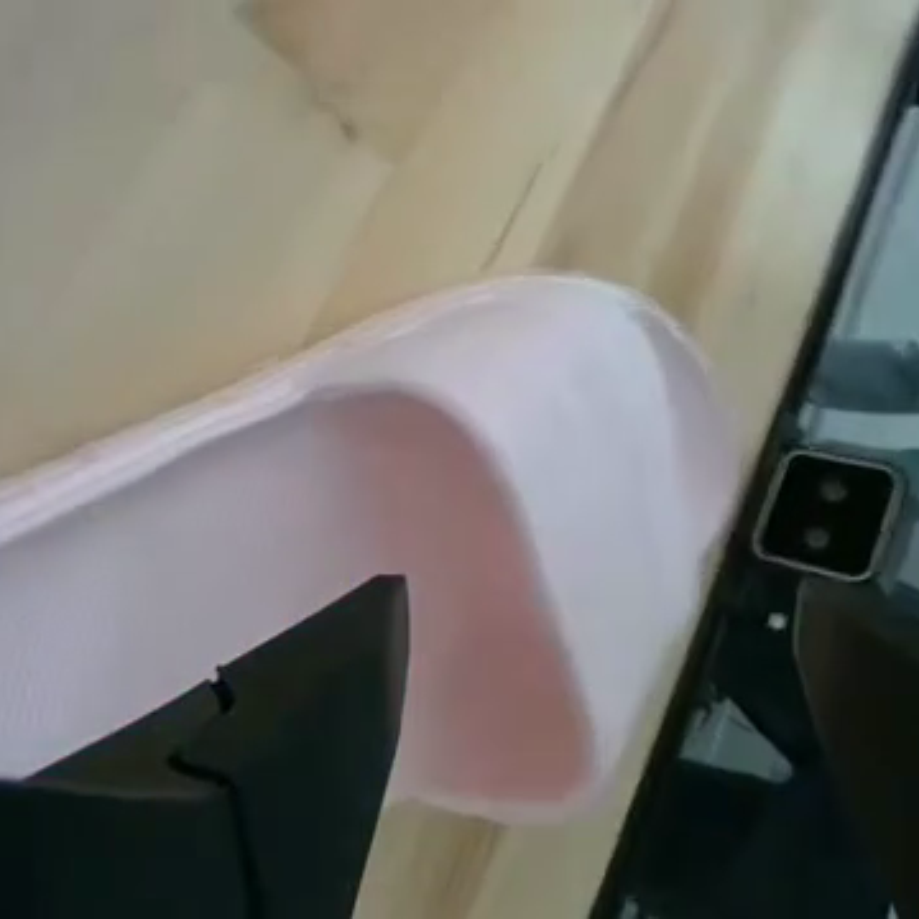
The pink slide, relative to the gripper: left side or right side?
1. left
2. right

1. left

tcp to the pink slide along the approach axis, how far
1. 1.2 in
2. 3.2 in
3. 5.2 in
4. 2.0 in

1. 1.2 in

